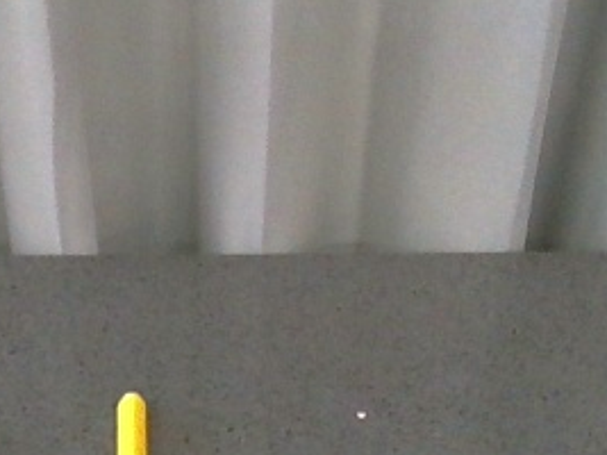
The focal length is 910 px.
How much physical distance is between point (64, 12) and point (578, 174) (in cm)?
40.0

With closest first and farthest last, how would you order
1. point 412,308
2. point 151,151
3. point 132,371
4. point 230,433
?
point 230,433
point 132,371
point 412,308
point 151,151

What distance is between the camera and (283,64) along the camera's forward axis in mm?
587

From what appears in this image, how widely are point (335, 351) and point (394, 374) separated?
39 mm

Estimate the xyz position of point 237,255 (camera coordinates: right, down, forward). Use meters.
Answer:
(-0.049, 0.020, 0.655)

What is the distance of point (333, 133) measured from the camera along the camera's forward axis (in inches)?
26.12

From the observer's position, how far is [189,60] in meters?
0.62

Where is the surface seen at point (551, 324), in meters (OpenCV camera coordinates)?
(0.157, 0.061, 0.608)

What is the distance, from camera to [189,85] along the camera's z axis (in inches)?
24.89

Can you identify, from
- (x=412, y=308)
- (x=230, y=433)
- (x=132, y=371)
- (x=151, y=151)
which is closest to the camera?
(x=230, y=433)

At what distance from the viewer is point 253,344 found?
1.871 ft

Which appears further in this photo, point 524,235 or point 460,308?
point 524,235

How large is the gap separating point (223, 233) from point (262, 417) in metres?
0.19

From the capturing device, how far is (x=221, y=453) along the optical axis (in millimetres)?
487

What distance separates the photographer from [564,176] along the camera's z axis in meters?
0.72

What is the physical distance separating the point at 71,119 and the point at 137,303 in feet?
0.43

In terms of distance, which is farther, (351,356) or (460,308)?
(460,308)

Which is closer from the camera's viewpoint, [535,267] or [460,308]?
[460,308]

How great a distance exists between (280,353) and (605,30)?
0.32 m

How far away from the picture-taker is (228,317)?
1.943ft

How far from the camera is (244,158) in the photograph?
0.62m

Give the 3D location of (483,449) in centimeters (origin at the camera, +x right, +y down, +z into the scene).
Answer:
(9.4, 11.8, 50.5)

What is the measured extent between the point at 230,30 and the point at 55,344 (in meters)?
0.23
